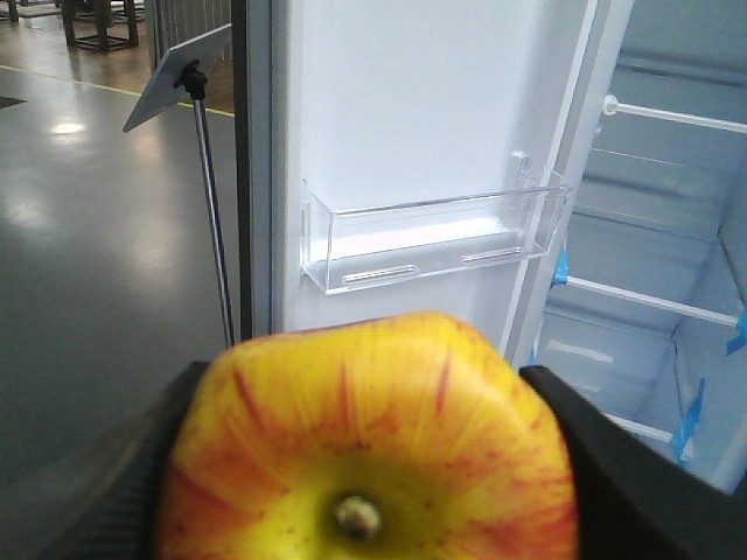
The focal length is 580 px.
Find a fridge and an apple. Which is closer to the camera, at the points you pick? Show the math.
Fridge: at (434, 158), depth ≈ 59.7 cm
Apple: at (385, 438), depth ≈ 8.5 cm
Depths: 8.5 < 59.7
Closer: apple
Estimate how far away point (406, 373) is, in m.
0.09
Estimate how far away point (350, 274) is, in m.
0.56
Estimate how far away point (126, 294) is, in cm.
236.5
